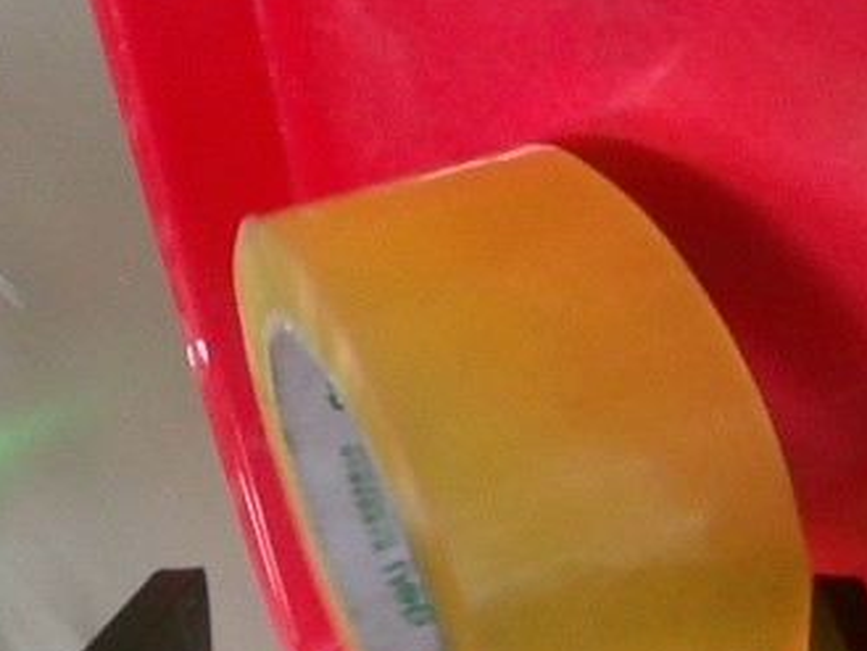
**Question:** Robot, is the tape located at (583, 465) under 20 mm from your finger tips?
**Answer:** no

